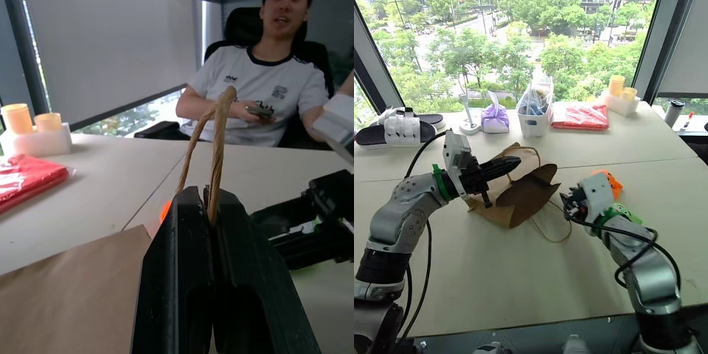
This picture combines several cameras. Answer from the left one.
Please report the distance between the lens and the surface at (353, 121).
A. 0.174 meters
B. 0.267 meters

A.

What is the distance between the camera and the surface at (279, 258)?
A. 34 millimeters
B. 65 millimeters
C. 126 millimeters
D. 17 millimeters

B.

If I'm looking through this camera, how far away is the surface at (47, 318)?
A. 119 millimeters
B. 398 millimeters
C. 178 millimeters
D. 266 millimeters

D.

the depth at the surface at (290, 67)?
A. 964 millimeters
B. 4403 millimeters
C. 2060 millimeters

A.

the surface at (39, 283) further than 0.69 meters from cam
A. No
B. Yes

A.

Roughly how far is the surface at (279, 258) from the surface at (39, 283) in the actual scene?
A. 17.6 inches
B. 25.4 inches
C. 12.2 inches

C.

